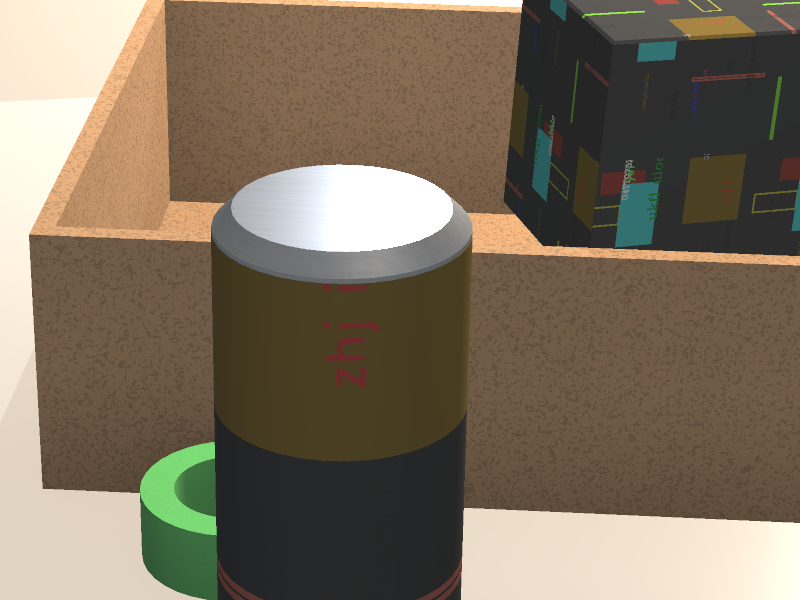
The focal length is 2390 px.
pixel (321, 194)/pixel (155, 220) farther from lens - Pixel (155, 220).
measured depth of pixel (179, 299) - 0.619 m.
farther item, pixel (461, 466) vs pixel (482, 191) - Pixel (482, 191).
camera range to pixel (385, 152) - 0.807 m.
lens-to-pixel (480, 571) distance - 0.611 m.
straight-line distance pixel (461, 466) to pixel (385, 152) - 0.319 m.
